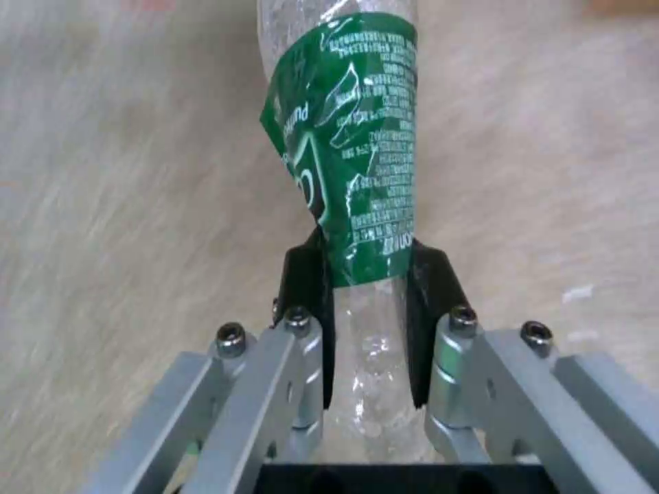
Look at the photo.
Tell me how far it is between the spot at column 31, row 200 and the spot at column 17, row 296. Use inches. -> 2.3 in.
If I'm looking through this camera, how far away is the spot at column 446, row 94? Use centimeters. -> 36.2 cm.
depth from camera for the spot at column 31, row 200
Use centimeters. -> 25.7 cm.
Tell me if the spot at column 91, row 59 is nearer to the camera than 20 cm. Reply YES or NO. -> NO.
